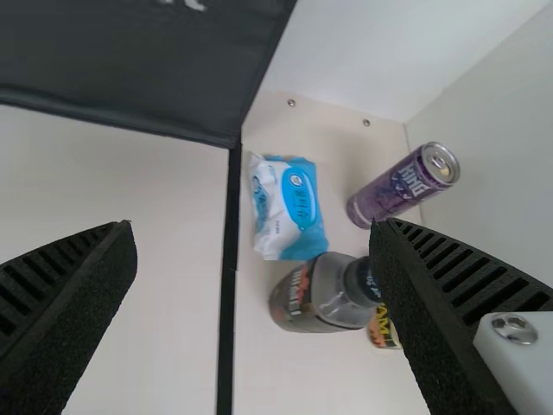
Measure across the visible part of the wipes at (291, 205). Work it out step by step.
Actual size ≈ 8.0 cm
Edge pixels: (254, 209), (317, 203)
Size in the image = √((317 − 254)² + (209 − 203)²) = 63 px
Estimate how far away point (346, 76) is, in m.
0.516
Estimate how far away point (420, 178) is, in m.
0.375
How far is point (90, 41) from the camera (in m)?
0.308
